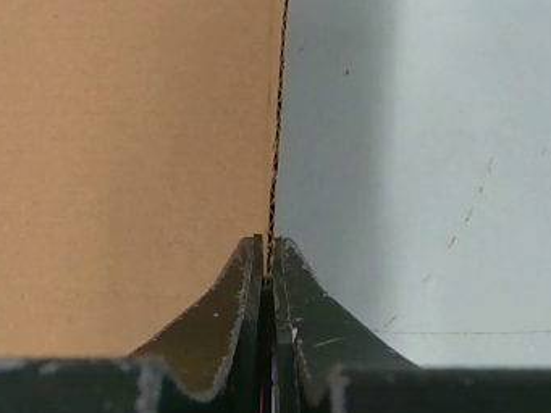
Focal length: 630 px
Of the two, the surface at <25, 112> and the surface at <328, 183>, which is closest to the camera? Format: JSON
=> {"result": "surface at <25, 112>"}
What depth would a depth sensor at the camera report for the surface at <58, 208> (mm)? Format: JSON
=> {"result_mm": 198}
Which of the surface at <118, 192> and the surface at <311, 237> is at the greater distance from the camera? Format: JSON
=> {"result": "surface at <311, 237>"}
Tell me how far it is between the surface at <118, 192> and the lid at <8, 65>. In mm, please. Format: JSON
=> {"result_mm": 59}
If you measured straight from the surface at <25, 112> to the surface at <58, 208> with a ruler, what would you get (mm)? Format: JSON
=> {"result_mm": 34}
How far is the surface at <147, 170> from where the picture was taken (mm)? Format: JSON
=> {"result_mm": 194}
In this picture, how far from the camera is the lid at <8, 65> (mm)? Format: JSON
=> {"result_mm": 207}
